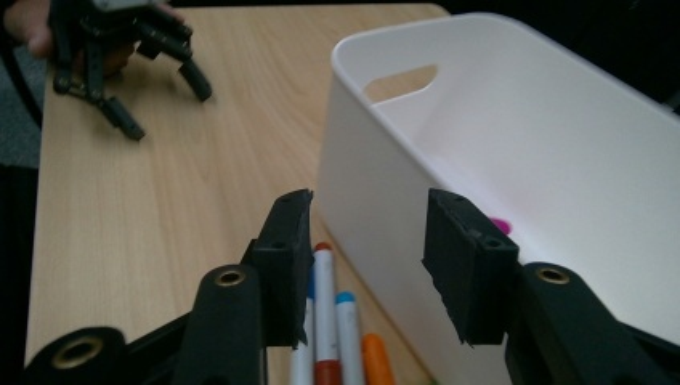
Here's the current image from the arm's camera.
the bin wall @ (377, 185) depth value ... 19.3 cm
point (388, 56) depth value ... 24.2 cm
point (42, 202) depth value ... 26.8 cm
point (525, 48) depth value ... 27.2 cm
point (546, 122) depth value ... 28.1 cm
